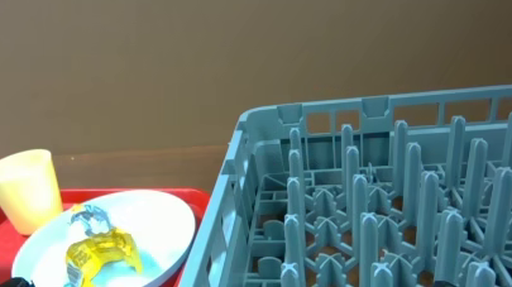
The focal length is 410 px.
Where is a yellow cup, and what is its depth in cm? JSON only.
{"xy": [20, 181], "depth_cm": 44.2}
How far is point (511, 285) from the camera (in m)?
0.296
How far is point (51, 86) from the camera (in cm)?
66.8
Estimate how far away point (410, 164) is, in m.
0.372
